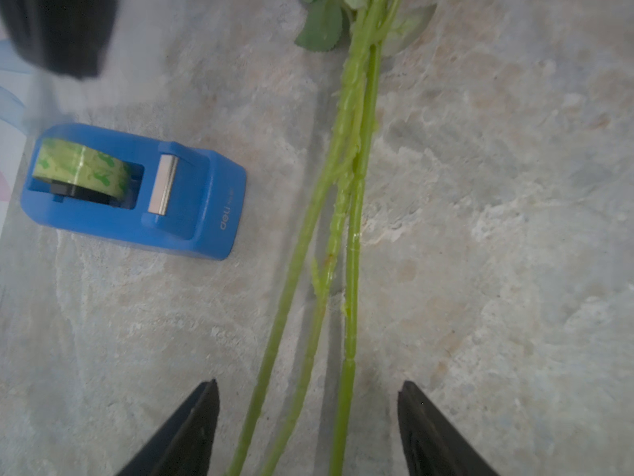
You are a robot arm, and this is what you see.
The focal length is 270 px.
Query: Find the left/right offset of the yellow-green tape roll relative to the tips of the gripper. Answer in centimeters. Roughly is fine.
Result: 11 cm left
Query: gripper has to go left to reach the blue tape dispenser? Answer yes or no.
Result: yes
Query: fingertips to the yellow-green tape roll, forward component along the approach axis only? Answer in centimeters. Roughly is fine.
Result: about 6 cm
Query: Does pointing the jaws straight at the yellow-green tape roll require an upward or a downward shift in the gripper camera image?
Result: up
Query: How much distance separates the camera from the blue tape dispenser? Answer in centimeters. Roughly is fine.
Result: about 14 cm
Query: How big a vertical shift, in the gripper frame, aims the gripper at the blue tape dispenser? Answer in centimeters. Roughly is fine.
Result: 5 cm up
